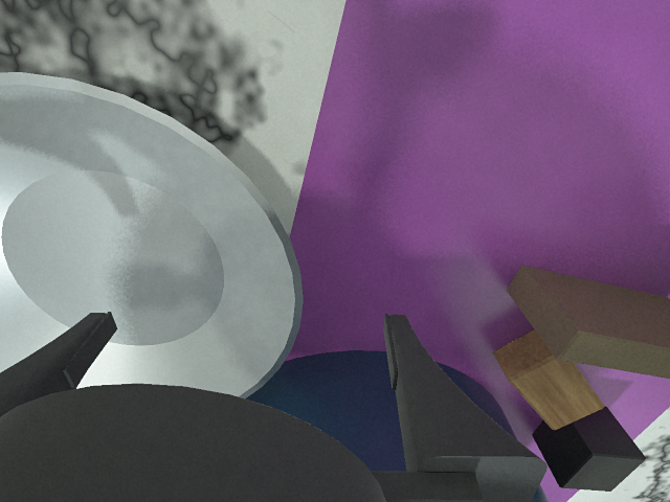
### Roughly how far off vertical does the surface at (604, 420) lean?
0°

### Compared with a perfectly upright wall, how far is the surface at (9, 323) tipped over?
60°

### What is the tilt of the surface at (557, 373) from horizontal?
0°

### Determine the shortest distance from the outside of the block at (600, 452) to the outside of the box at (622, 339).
6.4 cm

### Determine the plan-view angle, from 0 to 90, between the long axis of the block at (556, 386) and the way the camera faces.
35°

